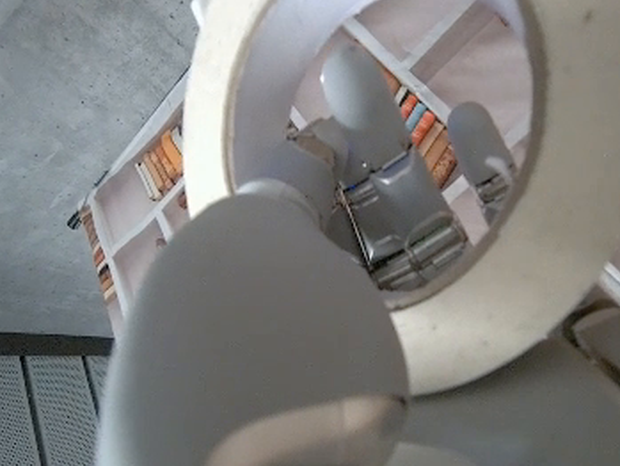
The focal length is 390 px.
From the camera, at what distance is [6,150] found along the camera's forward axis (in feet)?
3.172

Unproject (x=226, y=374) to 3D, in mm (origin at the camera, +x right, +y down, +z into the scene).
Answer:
(-9, 15, 45)

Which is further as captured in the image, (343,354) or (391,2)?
(391,2)

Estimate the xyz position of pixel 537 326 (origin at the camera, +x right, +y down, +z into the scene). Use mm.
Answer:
(42, 16, 67)

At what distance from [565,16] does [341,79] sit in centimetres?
7.3

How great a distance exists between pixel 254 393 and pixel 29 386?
1.585m

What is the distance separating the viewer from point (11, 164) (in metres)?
0.994

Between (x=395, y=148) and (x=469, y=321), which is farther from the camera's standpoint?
(x=395, y=148)

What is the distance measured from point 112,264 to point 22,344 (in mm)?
809

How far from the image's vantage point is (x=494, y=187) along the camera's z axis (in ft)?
0.382

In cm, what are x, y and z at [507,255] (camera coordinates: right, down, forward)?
(3.7, 0.4, 7.0)

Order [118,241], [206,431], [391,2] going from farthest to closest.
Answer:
1. [118,241]
2. [391,2]
3. [206,431]

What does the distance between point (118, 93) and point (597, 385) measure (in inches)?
42.76

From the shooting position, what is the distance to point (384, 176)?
12.5 cm

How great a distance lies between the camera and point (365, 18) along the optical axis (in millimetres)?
647

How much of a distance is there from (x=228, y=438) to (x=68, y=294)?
5.058 ft

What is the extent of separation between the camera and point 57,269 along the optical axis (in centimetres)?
127.5

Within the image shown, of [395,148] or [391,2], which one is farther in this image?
[391,2]

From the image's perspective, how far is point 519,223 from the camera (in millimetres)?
70

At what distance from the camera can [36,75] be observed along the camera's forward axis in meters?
0.888

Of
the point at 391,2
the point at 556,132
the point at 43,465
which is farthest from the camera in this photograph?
the point at 43,465

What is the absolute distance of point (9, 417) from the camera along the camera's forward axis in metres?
1.210

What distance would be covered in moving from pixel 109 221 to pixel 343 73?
2.807 ft
